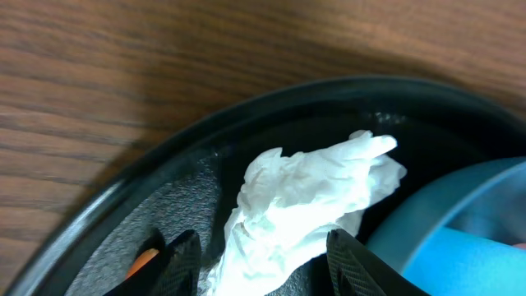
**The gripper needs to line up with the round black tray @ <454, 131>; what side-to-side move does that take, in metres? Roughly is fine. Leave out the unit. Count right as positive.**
+0.11

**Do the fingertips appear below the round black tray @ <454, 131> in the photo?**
yes

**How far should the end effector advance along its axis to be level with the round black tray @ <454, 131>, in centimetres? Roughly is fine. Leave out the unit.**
7

